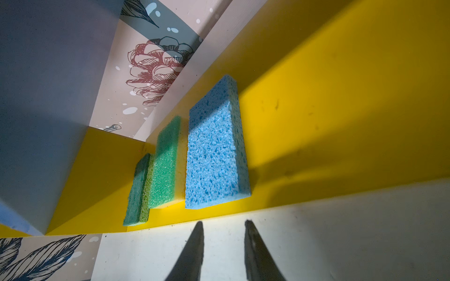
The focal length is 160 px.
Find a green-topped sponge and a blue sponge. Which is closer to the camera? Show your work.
Green-topped sponge: at (167, 185), depth ~ 19.4 cm
Blue sponge: at (218, 183), depth ~ 13.4 cm
Comparison: 13.4 < 19.4
Closer to the camera: blue sponge
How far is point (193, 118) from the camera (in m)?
0.197
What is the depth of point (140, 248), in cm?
28.3
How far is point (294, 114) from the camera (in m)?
0.114
